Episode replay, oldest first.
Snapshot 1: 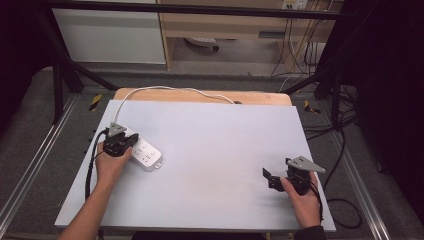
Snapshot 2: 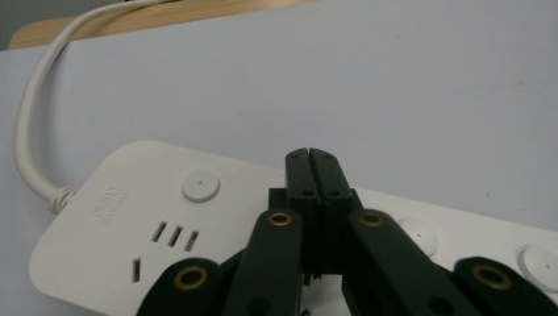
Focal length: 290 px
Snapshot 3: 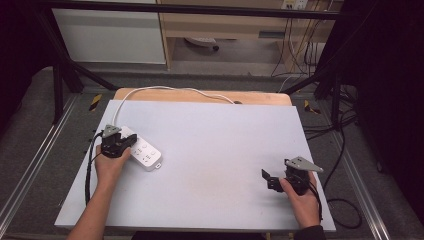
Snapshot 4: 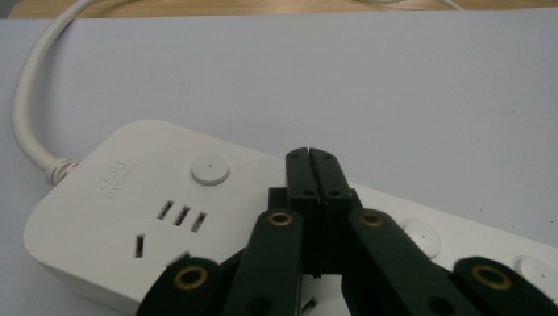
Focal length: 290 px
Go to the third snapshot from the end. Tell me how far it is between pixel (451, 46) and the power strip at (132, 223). 27.0 cm
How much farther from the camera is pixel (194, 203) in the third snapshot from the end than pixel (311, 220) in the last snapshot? 3.3 cm
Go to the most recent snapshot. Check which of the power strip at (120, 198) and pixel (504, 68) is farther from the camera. pixel (504, 68)
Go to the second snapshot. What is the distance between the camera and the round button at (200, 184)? 11.2 cm
